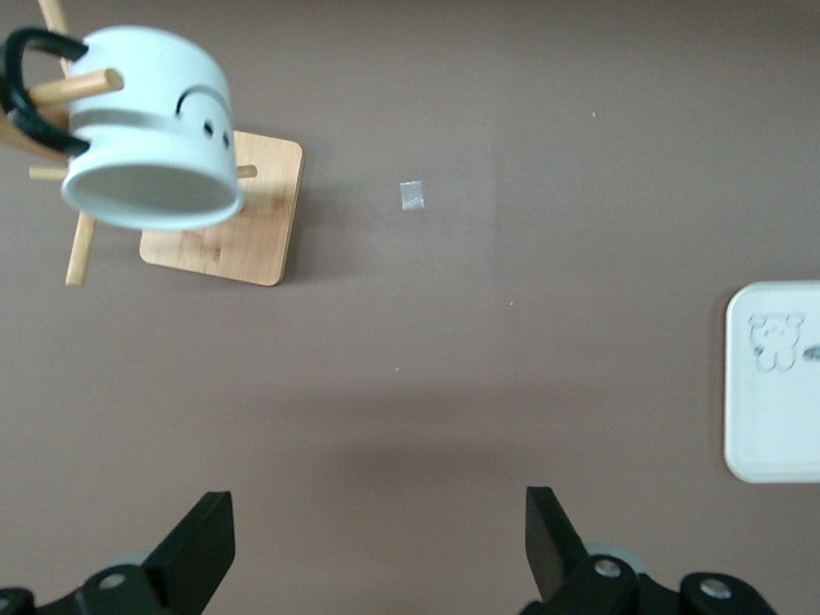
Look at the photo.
(1) What's the approach distance from the fingertips to the black handle (mm)?
Solution: 105
(2) Gripper-to-black handle alignment offset, please. Measure in mm.
Solution: left by 168, then up by 191
